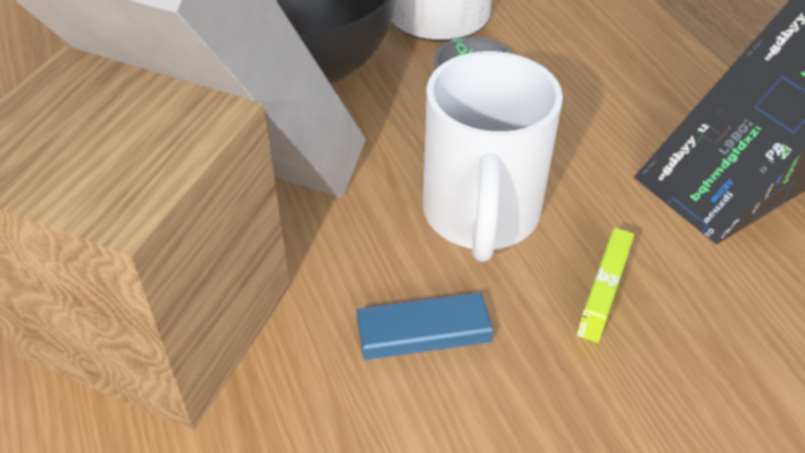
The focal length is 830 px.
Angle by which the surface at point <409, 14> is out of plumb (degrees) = 0
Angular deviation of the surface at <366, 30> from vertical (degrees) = 5
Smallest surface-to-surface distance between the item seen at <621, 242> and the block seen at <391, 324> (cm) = 4.3
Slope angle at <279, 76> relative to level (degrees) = 90
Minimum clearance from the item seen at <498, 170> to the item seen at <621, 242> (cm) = 4.1
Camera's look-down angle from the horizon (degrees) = 47
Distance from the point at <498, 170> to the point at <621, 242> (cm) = 8.3
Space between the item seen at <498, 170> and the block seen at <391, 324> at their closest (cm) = 1.5
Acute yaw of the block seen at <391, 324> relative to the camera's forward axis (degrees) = 80
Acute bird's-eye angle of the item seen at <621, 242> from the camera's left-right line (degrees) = 66
